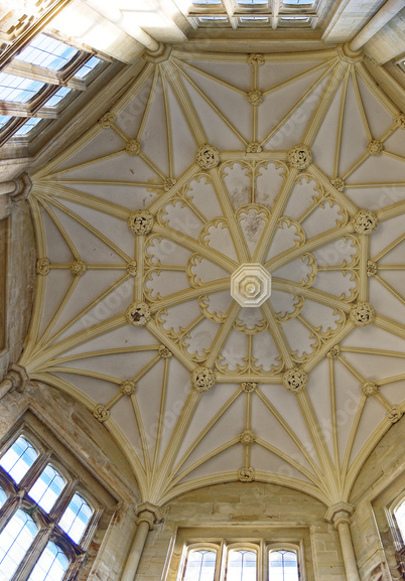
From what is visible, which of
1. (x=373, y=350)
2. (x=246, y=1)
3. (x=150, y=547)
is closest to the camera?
(x=246, y=1)

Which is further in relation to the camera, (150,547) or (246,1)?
(150,547)

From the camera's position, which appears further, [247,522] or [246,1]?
[247,522]

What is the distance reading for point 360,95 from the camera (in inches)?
761

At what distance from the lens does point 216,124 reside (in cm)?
2091

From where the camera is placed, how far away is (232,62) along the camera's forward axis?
19448mm

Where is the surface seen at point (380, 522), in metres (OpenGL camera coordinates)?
(4.29, -5.58, -17.76)

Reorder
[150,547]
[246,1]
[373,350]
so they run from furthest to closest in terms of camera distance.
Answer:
[373,350] → [150,547] → [246,1]

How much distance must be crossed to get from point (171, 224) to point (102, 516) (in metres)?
8.61

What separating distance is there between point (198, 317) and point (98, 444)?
5.02 metres

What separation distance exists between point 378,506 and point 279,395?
4.90 meters

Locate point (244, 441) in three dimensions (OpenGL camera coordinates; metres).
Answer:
(1.23, -4.41, -21.70)

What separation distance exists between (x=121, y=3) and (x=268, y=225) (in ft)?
31.8

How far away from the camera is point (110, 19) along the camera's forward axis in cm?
1409

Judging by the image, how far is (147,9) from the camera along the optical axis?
1487 centimetres

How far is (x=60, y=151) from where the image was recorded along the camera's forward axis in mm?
19518

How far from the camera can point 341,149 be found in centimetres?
2071

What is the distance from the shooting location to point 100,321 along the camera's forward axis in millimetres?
21859

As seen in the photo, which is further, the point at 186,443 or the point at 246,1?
the point at 186,443

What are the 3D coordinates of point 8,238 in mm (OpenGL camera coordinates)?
(-4739, 1289, -18408)

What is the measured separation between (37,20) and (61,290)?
1030 cm

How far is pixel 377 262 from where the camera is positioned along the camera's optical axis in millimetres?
21671

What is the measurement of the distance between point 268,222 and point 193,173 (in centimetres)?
269
